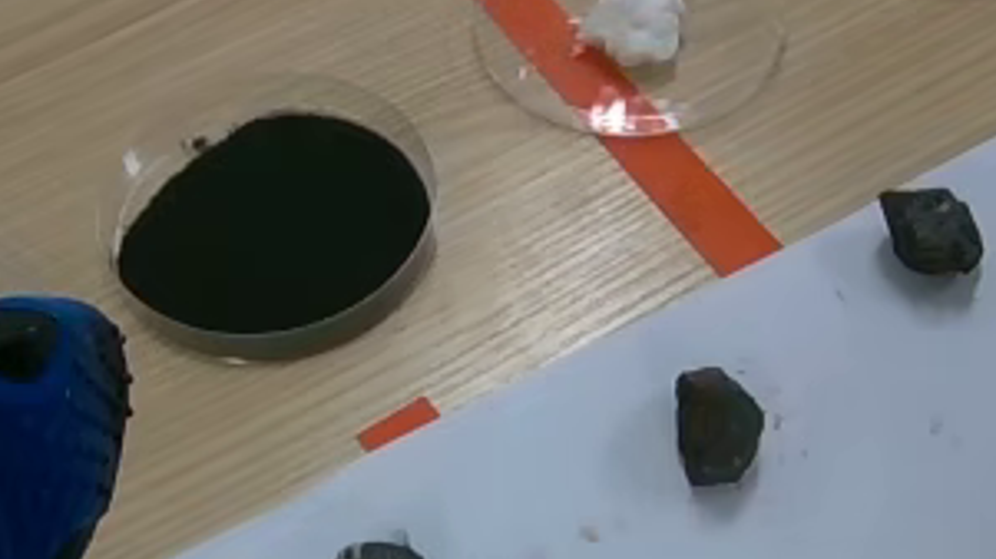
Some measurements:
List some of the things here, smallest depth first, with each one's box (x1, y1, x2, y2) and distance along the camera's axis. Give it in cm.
- dark rock: [675, 367, 764, 490], 29.5 cm
- dark rock: [880, 189, 983, 278], 32.3 cm
- black powder: [116, 112, 430, 334], 34.7 cm
- clear petri dish: [99, 76, 437, 364], 34.8 cm

